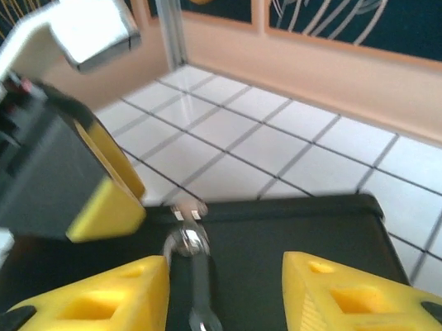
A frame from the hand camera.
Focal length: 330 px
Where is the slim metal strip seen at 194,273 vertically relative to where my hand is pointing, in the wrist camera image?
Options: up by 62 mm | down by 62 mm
down by 62 mm

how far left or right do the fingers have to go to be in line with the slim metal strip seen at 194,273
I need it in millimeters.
Left by 14 mm

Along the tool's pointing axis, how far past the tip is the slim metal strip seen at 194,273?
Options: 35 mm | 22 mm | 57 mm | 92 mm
57 mm

